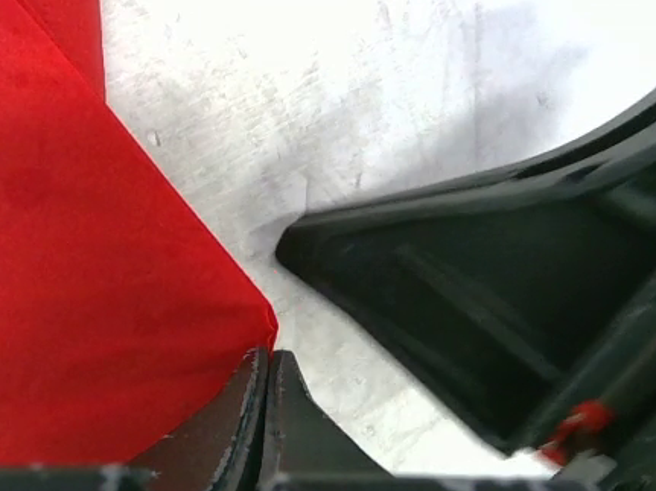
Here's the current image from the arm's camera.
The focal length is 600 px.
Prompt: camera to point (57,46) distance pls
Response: 145 millimeters

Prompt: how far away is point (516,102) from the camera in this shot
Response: 256 millimeters

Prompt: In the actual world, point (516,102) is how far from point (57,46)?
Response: 182 millimeters

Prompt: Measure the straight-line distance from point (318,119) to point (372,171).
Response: 28 millimeters

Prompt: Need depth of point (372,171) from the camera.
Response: 217 millimeters

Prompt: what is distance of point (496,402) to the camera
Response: 147 millimeters

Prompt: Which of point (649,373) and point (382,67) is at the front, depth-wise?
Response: point (649,373)

